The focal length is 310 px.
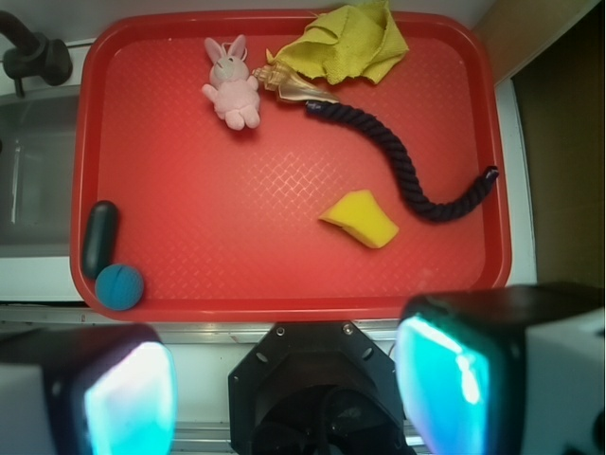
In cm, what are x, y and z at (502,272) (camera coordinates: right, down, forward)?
(20.3, 3.8, 28.5)

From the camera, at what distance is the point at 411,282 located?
0.296m

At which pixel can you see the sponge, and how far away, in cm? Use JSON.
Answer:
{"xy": [363, 218], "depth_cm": 27.0}

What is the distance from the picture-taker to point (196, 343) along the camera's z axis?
28.4cm

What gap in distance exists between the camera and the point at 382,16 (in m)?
0.294

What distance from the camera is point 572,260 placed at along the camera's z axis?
26.1cm

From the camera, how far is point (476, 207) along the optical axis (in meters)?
0.302

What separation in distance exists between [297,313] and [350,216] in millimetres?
97

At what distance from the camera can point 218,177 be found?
297 mm

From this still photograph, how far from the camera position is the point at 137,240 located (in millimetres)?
290

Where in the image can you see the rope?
(399, 161)

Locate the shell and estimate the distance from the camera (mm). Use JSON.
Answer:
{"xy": [294, 87], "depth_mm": 288}

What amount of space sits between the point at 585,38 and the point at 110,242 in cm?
44.3

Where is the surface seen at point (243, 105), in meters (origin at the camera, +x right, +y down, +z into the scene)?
(-0.039, -0.113, 0.277)

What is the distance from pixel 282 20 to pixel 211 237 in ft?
0.732

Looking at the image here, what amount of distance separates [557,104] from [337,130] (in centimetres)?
20.7

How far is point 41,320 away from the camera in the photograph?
0.920ft
